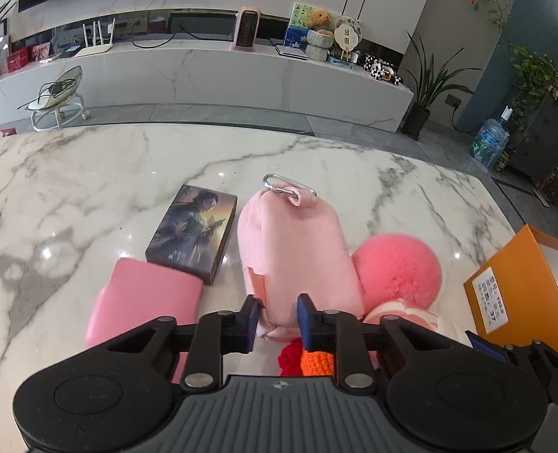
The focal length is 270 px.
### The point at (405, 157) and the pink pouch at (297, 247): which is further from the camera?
the point at (405, 157)

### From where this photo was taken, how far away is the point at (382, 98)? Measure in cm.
136.5 cm

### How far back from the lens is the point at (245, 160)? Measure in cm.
33.7 cm

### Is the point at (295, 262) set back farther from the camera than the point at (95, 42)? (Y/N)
N

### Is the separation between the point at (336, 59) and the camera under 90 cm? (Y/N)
N

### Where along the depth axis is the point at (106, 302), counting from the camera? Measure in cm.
16.1 cm

